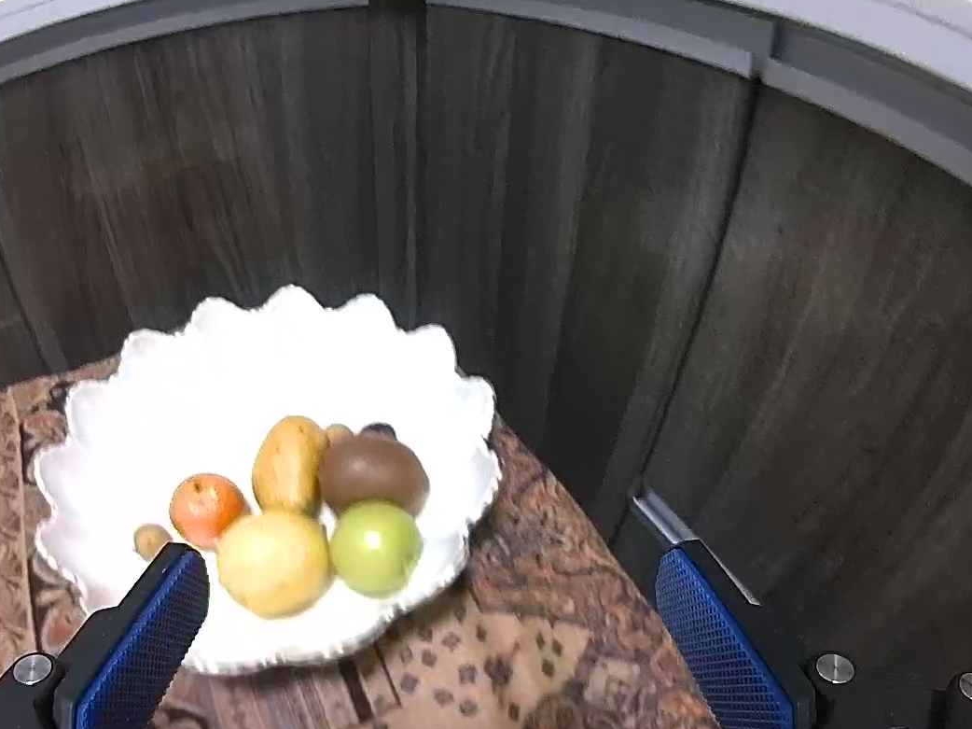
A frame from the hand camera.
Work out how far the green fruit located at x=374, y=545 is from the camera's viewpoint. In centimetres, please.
28.1 centimetres.
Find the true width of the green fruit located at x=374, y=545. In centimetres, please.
roughly 4.5 centimetres
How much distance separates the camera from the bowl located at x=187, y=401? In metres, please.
Roughly 0.395 metres from the viewpoint.
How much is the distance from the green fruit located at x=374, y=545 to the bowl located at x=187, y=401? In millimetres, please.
About 199 millimetres.
